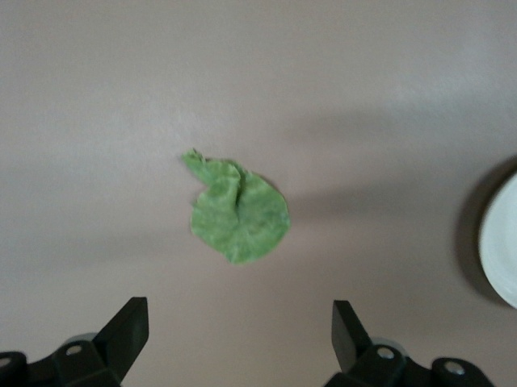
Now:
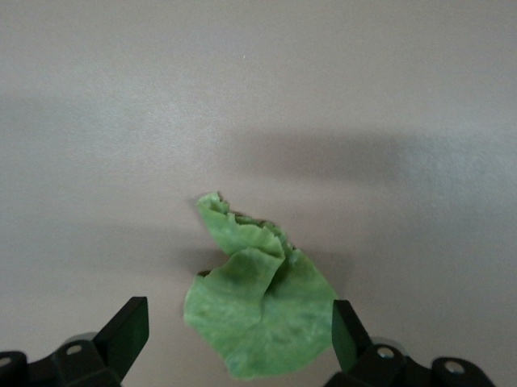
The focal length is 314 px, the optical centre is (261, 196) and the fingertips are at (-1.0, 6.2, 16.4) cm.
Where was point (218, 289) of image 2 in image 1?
[207, 208]
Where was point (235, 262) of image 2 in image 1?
[213, 188]
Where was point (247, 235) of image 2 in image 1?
[214, 168]
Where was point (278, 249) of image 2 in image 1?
[235, 173]
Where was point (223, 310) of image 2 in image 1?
[214, 221]
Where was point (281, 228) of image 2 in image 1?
[236, 161]
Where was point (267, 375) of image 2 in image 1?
[253, 258]
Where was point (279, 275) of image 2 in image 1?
[241, 190]
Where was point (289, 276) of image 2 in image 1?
[248, 190]
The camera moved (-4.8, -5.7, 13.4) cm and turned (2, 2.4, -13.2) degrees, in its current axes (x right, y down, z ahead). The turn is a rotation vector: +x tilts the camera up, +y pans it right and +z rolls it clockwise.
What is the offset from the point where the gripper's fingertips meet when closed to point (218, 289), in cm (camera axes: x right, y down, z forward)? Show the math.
Match in image 1: (207, 208)
Lens distortion: small
Corrected for the turn = (207, 208) rotated by (-2, -2.4, 13.2) degrees = (191, 205)
Shift in y = 205 - 289 = -84 px
Pixels from centre = 205 - 196 = 9 px
Depth = (focal length × move down - pixels from centre × move ahead) / shift = (314 × (-5.7) - 9 × 13.4) / (-84) = (-1789.8 - 120.6) / (-84) = -1910.4 / (-84) = 22.7 cm
Right of the camera = (x - centre x) × depth / focal length = (218 - 261) × 22.7 / 314 = -3.1 cm
Down from the camera = (y - centre y) × depth / focal length = (289 - 196) × 22.7 / 314 = 6.7 cm
From the fingertips = (right, down, depth) - fingertips = (-3.1, 6.7, 22.7) - (-1.0, 6.2, 16.4) = (-2.1, 0.5, 6.3) cm
Would the fingertips close on that exact spot? no
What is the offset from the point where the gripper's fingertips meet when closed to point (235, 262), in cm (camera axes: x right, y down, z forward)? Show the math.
Match in image 1: (213, 188)
Lens distortion: small
Corrected for the turn = (213, 188) rotated by (-2, -2.4, 13.2) degrees = (201, 187)
Shift in y = 187 - 262 = -75 px
Pixels from centre = 187 - 196 = -9 px
Depth = (focal length × move down - pixels from centre × move ahead) / shift = (314 × (-5.7) - (-9) × 13.4) / (-75) = (-1789.8 - (-120.6)) / (-75) = -1669.2 / (-75) = 22.3 cm
Right of the camera = (x - centre x) × depth / focal length = (235 - 261) × 22.3 / 314 = -1.8 cm
Down from the camera = (y - centre y) × depth / focal length = (262 - 196) × 22.3 / 314 = 4.7 cm
From the fingertips = (right, down, depth) - fingertips = (-1.8, 4.7, 22.3) - (-1.0, 6.2, 16.4) = (-0.8, -1.5, 5.9) cm
Would the fingertips close on that exact spot? no
